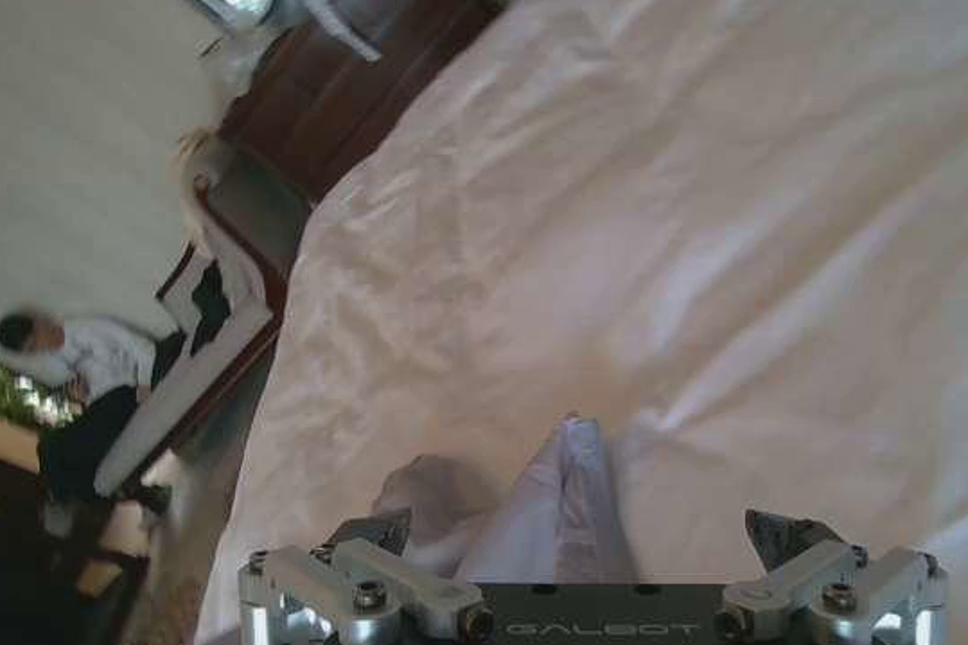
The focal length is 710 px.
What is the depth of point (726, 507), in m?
0.390
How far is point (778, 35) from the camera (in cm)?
58.6
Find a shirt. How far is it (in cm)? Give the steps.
Position in the image: (112, 356)
Endpoints: (106, 320), (106, 390)
Span in pixels = 390 - 320 = 70 px
Real span ≈ 38.3 cm
Distance = focal length * real span / span in pixels = 710 * 38.3 / 70 = 388.5 cm
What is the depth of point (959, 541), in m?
0.287
